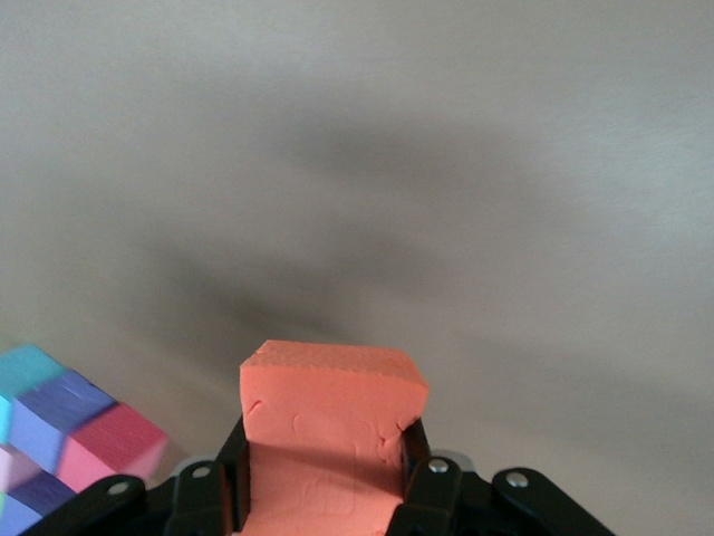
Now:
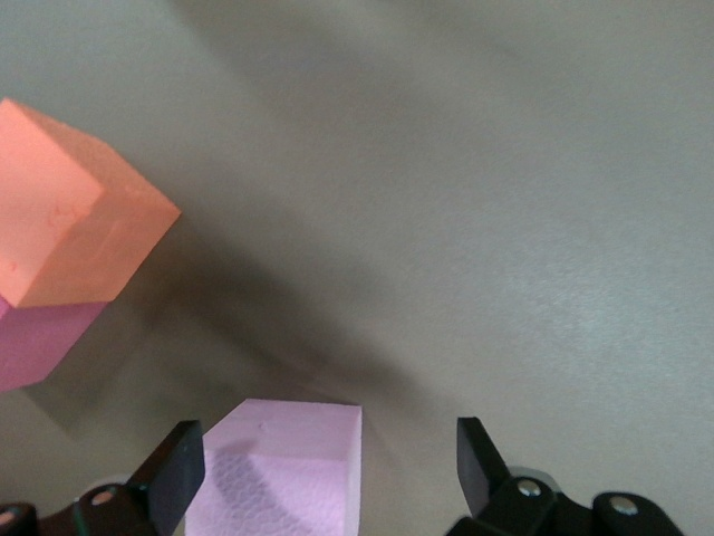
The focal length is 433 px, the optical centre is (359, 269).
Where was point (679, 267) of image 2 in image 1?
[441, 402]
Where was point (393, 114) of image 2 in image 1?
[264, 335]
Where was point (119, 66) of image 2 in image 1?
[127, 327]
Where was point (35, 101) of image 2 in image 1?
[99, 350]
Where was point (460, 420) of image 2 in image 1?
on the gripper
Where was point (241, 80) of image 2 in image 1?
[185, 327]
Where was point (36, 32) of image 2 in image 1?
[85, 314]
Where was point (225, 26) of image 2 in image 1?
[166, 298]
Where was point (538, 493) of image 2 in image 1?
on the gripper
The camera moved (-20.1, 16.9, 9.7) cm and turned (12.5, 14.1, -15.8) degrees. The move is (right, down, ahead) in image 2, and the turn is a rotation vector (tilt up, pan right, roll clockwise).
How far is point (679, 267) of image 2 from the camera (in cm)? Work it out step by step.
In image 1: (441, 402)
Lens distortion: small
With the camera's turn undone = (441, 402) rotated by (-12.5, -14.1, 15.8) degrees = (280, 517)
Parallax in x = 280 - 679 = -399 px
Pixels from centre = 280 - 359 = -79 px
Depth = (focal length * move right - pixels from centre * move ahead) / parallax = (433 * (-20.1) - (-79) * 9.7) / (-399) = (-8703.3 - (-766.3)) / (-399) = -7937 / (-399) = 19.9 cm
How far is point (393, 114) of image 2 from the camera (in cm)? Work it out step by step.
In image 1: (264, 335)
Lens distortion: small
With the camera's turn undone = (264, 335) rotated by (-12.5, -14.1, 15.8) degrees = (103, 398)
Parallax in x = 103 - 393 = -290 px
Pixels from centre = 103 - 359 = -256 px
Depth = (focal length * move right - pixels from centre * move ahead) / parallax = (433 * (-20.1) - (-256) * 9.7) / (-290) = (-8703.3 - (-2483.2)) / (-290) = -6220.1 / (-290) = 21.4 cm
